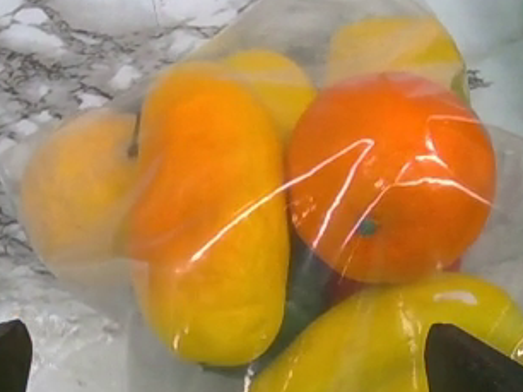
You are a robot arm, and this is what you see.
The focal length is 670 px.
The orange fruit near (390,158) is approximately 2.7 inches in width.
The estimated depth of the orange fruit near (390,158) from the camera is 8.3 inches.
